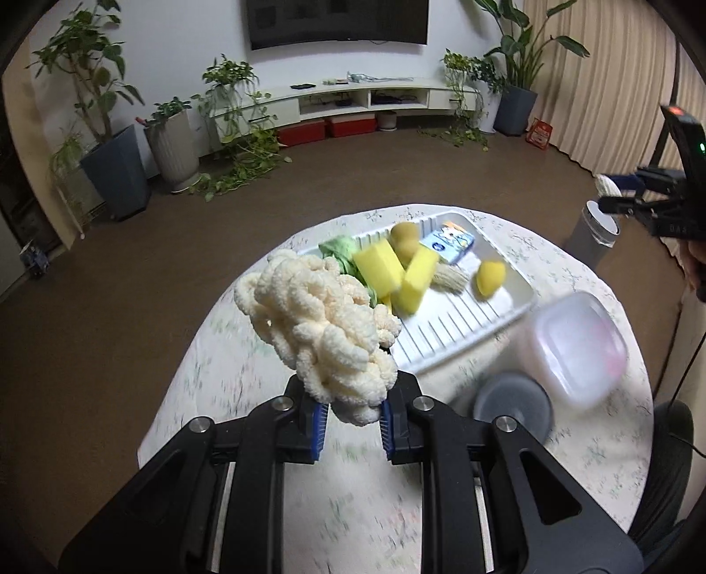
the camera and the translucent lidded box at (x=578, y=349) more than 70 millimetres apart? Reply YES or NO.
YES
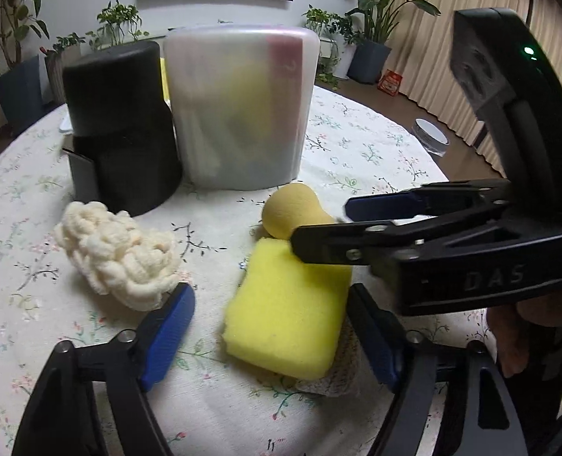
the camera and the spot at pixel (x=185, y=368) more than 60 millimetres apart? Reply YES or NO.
YES
